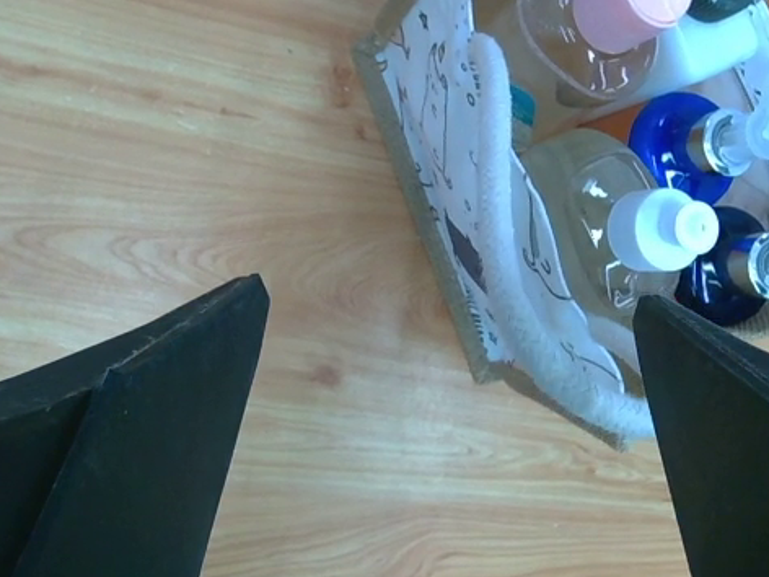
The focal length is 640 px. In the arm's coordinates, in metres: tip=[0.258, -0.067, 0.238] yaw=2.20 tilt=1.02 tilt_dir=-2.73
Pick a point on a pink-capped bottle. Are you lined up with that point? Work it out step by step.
Pink-capped bottle: pixel (577, 26)
Going straight down, the gripper lands at: (320, 292)
Offset right in the image ~ 0.065 m
Offset up in the image ~ 0.098 m
Image right, in the arm's axes = (cos(yaw), sin(yaw)) = (cos(2.20), sin(2.20)) = (-0.589, 0.808)
Image up, in the arm's axes = (-sin(yaw), cos(yaw)) = (-0.808, -0.589)
Move = offset right * image right + offset up * image up = 0.065 * (-0.589, 0.808) + 0.098 * (-0.808, -0.589) = (-0.117, -0.005) m
New position = tip + move = (0.258, -0.067) + (-0.117, -0.005) = (0.141, -0.072) m
Length of the move = sqrt((-0.117)**2 + (-0.005)**2) = 0.117 m
Lined up (within 0.02 m)? 0.117 >= 0.02, so no
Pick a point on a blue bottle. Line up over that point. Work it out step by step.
Blue bottle: pixel (696, 145)
Going straight down, the gripper lands at: (320, 292)
Offset right in the image ~ 0.132 m
Offset up in the image ~ 0.064 m
Image right, in the arm's axes = (cos(yaw), sin(yaw)) = (cos(2.20), sin(2.20)) = (-0.589, 0.808)
Image up, in the arm's axes = (-sin(yaw), cos(yaw)) = (-0.808, -0.589)
Move = offset right * image right + offset up * image up = 0.132 * (-0.589, 0.808) + 0.064 * (-0.808, -0.589) = (-0.129, 0.069) m
New position = tip + move = (0.258, -0.067) + (-0.129, 0.069) = (0.129, 0.002) m
Length of the move = sqrt((-0.129)**2 + 0.069**2) = 0.146 m
Lined up to begin with (within 0.02 m)? 0.146 >= 0.02, so no
